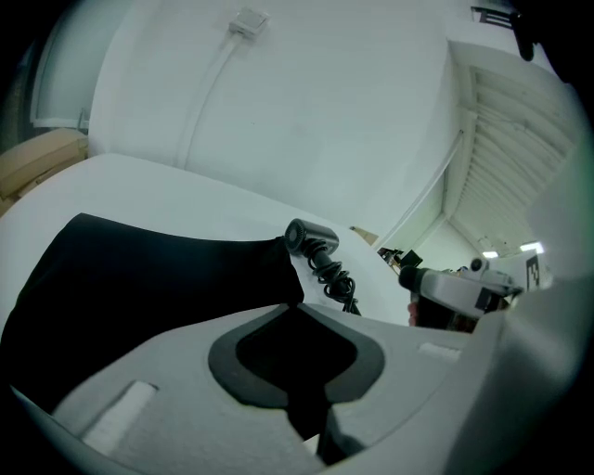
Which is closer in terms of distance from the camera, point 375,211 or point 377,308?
point 377,308

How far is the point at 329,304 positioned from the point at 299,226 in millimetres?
160

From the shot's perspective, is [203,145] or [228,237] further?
[203,145]

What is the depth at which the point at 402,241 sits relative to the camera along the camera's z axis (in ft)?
8.780

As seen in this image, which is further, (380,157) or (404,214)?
(404,214)

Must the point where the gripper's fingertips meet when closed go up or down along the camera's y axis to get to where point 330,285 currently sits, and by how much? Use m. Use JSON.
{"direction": "down", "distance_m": 0.031}

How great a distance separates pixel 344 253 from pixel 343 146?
47.5cm

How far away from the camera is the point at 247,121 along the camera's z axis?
0.367 meters

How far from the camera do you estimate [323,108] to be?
0.411 metres

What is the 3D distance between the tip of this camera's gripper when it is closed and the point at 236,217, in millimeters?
265

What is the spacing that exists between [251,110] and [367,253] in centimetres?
70.3

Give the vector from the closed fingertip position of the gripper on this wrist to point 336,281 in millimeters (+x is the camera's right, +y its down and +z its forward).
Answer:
(60, 24, 111)

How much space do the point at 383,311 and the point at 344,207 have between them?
0.650m

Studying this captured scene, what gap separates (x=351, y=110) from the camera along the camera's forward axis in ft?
1.457

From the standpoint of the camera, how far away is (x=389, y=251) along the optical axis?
2592 mm

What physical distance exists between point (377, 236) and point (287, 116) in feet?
4.461

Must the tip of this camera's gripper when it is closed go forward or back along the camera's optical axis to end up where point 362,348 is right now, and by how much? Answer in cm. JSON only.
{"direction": "back", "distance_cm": 6.0}

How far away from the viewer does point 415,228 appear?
253.8 centimetres

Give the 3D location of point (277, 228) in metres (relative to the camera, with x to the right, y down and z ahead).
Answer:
(-0.049, -0.017, 0.365)

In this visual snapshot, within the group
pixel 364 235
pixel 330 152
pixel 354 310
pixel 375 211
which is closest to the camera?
pixel 354 310

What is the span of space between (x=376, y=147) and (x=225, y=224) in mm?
805

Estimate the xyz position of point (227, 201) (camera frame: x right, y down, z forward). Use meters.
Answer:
(-0.180, -0.089, 0.347)

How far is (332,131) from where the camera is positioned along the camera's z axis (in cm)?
48.7

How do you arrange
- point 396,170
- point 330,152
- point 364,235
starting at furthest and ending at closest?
point 364,235
point 396,170
point 330,152

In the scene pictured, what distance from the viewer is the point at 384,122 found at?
526 mm

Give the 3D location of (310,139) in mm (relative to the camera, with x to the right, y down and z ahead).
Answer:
(58, -373, 484)

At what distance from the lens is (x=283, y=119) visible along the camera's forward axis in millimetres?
400
